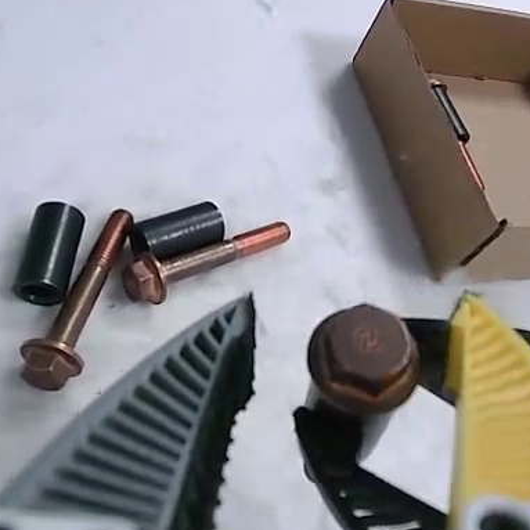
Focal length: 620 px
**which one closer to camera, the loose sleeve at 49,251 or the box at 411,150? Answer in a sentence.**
Weighing the loose sleeve at 49,251 against the box at 411,150 for camera distance, the nearer is the loose sleeve.

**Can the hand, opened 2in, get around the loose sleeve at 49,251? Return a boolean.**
true

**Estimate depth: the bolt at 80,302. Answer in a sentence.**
The bolt at 80,302 is at a depth of 21.4cm.

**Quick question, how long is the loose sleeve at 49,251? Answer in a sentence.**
The object referred to as the loose sleeve at 49,251 is roughly 3.8cm long.

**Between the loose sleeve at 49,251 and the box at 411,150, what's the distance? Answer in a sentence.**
The real-world distance between the loose sleeve at 49,251 and the box at 411,150 is approximately 17.3cm.

